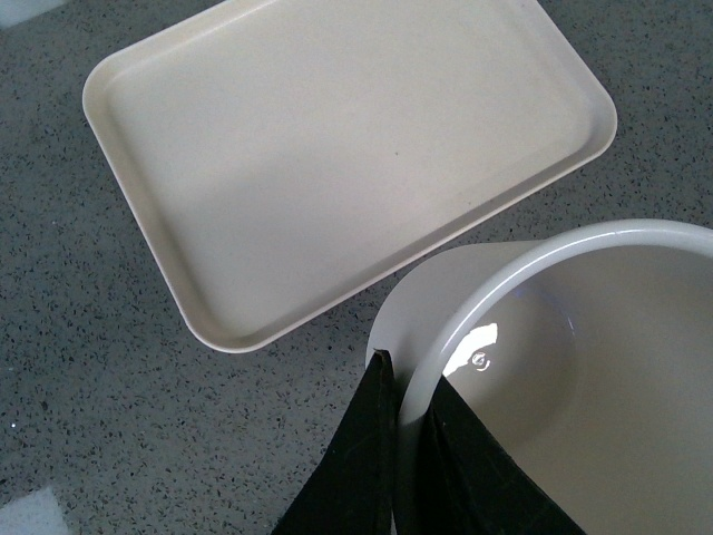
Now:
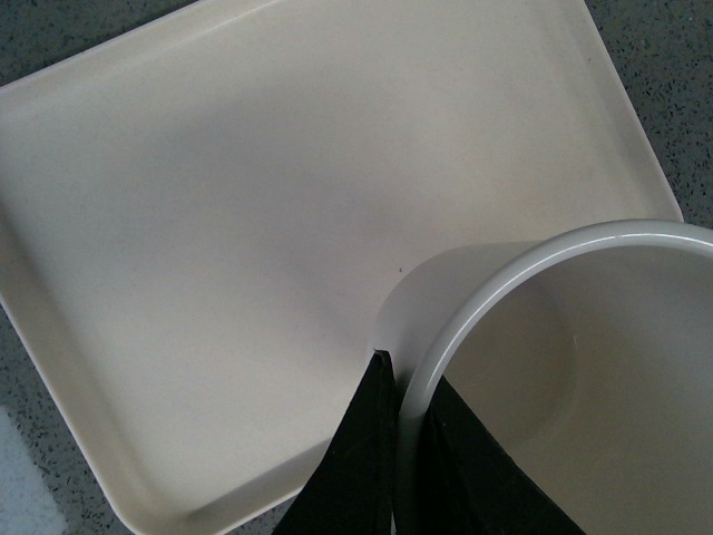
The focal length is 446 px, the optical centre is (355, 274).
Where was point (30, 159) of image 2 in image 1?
[151, 112]
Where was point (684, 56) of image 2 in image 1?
[597, 20]
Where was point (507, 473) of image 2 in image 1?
on the gripper
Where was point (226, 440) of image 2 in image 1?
[285, 288]
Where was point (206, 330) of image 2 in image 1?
[269, 212]
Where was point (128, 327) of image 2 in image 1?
[213, 212]
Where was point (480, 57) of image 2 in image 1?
[450, 32]
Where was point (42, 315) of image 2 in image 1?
[155, 207]
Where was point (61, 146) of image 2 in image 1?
[171, 103]
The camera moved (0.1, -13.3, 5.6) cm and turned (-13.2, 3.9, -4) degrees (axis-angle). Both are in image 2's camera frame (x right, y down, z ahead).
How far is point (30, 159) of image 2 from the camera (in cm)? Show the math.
In image 1: (151, 112)
Lens distortion: small
Without the rotation = (151, 112) rotated by (13.2, -3.9, 4) degrees = (101, -45)
Shift in y = -45 − 159 = -204 px
Pixels from centre = -45 − 274 = -319 px
Depth = (focal length × move down − pixels from centre × move ahead) / shift = (446 × (-13.3) − (-319) × 5.6) / (-204) = (-5931.8 − (-1786.4)) / (-204) = -4145.4 / (-204) = 20.3 cm
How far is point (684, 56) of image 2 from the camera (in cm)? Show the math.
In image 1: (597, 20)
Lens distortion: small
Without the rotation = (597, 20) rotated by (13.2, -3.9, 4) degrees = (620, -105)
Shift in y = -105 − 56 = -161 px
Pixels from centre = -105 − 274 = -379 px
Depth = (focal length × move down − pixels from centre × move ahead) / shift = (446 × (-13.3) − (-379) × 5.6) / (-161) = (-5931.8 − (-2122.4)) / (-161) = -3809.4 / (-161) = 23.7 cm
